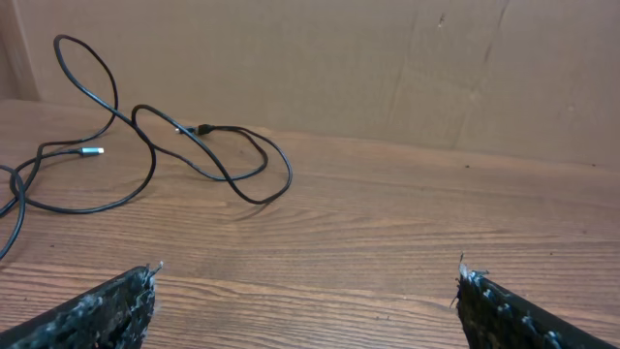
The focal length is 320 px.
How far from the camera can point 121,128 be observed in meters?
0.537

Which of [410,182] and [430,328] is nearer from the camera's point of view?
[430,328]

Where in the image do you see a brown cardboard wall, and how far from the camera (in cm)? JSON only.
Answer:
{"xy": [388, 67], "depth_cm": 56.4}

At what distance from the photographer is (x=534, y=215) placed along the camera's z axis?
1.498 feet

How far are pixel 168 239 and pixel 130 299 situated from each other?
10.68 inches

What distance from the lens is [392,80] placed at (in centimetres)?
57.5

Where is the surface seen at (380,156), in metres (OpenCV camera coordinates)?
(0.124, -0.034, 0.565)

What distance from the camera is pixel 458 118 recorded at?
0.609 metres

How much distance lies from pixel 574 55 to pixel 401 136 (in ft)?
1.073

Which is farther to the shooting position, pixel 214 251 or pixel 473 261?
pixel 473 261

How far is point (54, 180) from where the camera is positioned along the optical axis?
39.3 cm

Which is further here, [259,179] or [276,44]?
[276,44]

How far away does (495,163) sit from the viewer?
600mm

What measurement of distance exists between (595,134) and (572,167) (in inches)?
3.06

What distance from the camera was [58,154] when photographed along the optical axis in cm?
44.1

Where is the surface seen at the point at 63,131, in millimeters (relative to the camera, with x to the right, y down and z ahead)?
(-400, -71, 502)

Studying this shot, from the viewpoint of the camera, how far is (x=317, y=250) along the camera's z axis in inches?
13.55

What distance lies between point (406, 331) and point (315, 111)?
425 mm

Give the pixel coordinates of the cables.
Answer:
[202, 130]
